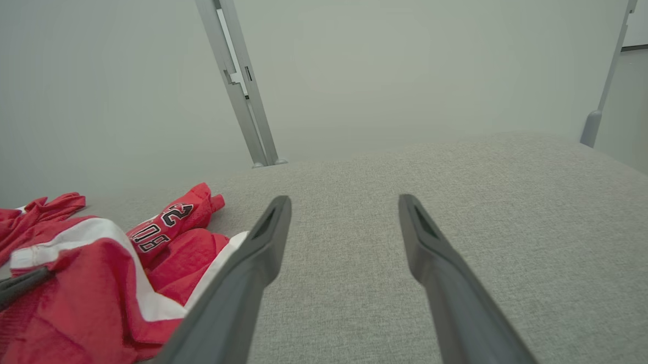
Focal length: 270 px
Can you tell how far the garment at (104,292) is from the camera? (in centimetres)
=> About 19.3 centimetres
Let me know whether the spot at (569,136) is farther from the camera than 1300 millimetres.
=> Nope
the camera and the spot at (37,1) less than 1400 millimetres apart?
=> Yep
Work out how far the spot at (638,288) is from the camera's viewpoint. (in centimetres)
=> About 17.4 centimetres
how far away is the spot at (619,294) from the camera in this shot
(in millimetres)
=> About 174 millimetres
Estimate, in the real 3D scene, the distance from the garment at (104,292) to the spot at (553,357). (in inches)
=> About 11.7 inches
